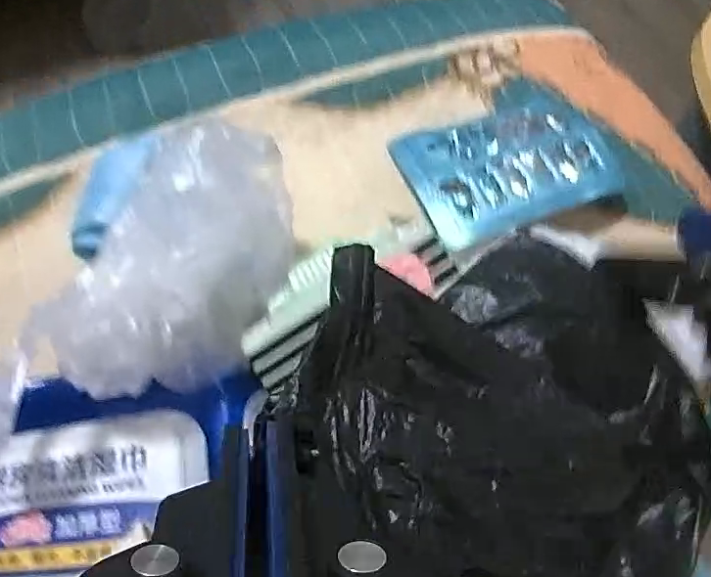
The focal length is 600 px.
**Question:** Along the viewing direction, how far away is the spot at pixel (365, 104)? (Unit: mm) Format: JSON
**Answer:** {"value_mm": 282}

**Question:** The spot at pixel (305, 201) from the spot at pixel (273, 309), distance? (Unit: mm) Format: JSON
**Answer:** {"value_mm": 83}

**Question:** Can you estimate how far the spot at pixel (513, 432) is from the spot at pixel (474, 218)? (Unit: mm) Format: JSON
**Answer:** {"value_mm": 134}

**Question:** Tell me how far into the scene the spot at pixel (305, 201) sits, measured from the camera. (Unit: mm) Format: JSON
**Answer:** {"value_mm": 258}

